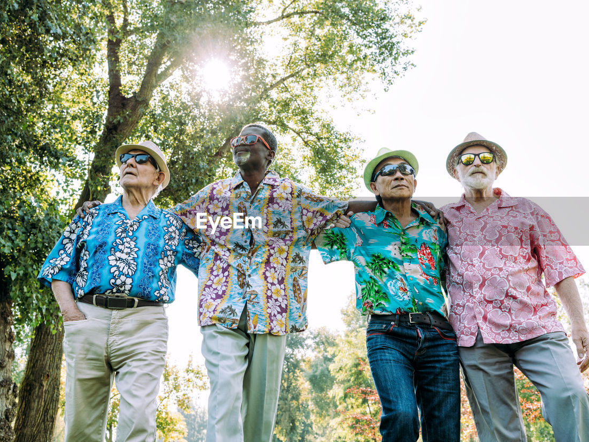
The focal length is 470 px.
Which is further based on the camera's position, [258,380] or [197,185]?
[197,185]

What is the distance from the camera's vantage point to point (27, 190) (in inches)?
322

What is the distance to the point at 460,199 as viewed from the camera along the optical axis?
3873mm

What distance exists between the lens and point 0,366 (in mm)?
7671

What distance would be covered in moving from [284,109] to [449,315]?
38.4ft

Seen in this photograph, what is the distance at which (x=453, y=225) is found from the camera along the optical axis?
368cm

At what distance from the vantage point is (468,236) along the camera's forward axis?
356 centimetres

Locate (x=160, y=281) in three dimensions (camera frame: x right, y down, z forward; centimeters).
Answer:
(-98, 44, 341)

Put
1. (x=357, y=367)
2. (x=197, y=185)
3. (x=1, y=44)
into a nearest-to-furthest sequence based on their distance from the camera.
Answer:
(x=1, y=44), (x=197, y=185), (x=357, y=367)

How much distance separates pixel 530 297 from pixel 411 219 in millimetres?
961

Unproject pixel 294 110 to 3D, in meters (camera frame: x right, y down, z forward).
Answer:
(0.00, -3.38, 14.36)

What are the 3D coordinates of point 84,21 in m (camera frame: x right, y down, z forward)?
(-3.94, -3.73, 8.68)

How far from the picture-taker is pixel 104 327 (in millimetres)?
3243

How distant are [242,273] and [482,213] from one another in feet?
6.23

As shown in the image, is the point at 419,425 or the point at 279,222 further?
the point at 279,222

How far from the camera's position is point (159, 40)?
33.1 ft

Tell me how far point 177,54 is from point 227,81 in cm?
120

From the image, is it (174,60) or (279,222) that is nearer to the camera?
(279,222)

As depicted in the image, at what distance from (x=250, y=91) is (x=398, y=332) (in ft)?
27.9

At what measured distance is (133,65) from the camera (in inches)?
437

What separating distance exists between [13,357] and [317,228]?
23.1 ft

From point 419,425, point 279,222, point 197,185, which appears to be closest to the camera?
point 419,425

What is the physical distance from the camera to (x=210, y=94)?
1059cm
